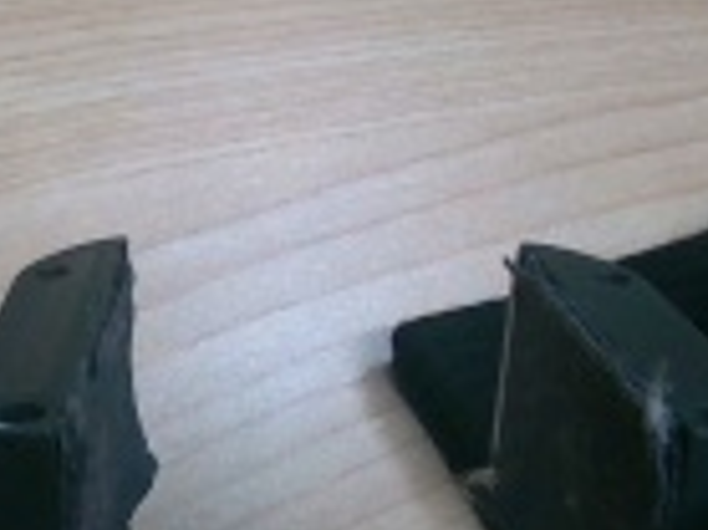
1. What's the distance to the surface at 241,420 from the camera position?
about 13.7 centimetres
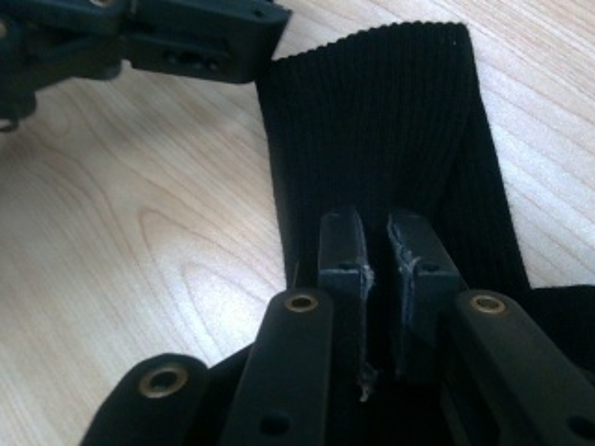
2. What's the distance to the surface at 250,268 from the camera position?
about 13.9 centimetres
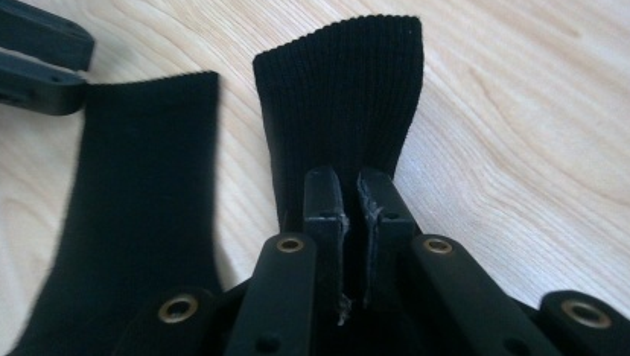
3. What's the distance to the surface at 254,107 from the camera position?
about 17.3 centimetres
